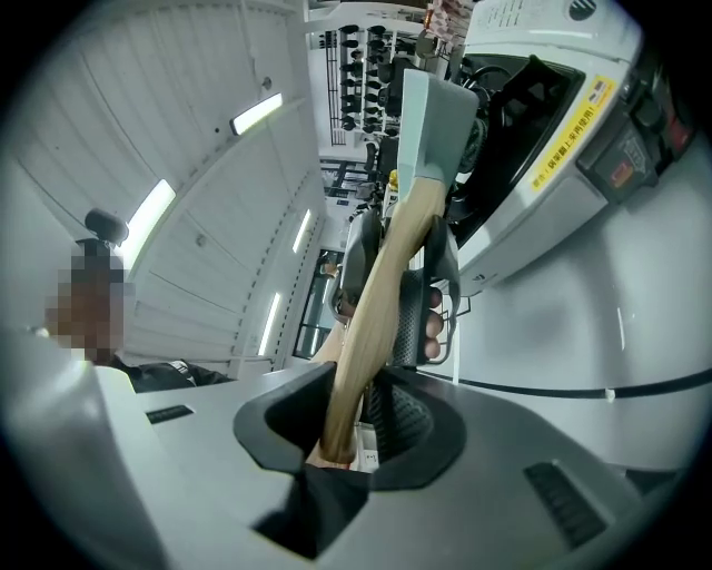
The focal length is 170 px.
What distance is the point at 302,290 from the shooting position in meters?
4.420

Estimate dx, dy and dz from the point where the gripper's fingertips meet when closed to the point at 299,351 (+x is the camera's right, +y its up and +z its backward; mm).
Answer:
(-1417, -1772, -3905)

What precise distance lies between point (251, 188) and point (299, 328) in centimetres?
335.7

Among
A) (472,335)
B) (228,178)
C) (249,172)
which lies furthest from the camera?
(249,172)

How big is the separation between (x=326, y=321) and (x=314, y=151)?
4692 millimetres

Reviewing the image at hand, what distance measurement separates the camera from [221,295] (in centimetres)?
205.7

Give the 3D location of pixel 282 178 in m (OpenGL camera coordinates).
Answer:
(-1.525, 2.119, -3.025)

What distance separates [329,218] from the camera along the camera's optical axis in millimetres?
4785

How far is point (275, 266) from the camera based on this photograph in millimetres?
3123

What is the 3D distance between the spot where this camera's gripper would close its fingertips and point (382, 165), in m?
2.347

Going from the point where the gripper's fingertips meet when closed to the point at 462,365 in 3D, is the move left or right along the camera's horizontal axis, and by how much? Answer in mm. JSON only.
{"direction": "right", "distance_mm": 176}

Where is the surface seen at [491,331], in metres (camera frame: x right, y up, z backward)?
(0.177, -0.066, -0.178)

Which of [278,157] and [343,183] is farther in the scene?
[343,183]

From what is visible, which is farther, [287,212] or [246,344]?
[287,212]

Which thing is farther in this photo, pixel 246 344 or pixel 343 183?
pixel 343 183

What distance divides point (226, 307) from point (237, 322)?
0.403 meters

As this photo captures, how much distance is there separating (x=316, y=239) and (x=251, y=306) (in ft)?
8.400

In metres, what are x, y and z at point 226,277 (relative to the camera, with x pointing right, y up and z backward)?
(-1.888, 0.037, -2.108)

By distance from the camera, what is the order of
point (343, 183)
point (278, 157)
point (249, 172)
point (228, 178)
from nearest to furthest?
point (228, 178), point (249, 172), point (278, 157), point (343, 183)

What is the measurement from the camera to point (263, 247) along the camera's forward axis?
9.650ft

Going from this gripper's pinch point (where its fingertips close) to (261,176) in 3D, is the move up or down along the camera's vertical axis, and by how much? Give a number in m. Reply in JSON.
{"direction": "up", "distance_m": 1.845}

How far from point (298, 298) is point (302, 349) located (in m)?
1.318

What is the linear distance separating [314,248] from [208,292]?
2984mm

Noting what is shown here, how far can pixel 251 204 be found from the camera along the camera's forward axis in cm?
236.0

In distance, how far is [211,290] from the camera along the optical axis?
1852 mm

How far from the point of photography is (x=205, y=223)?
1571 millimetres

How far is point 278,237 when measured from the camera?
328.1 centimetres
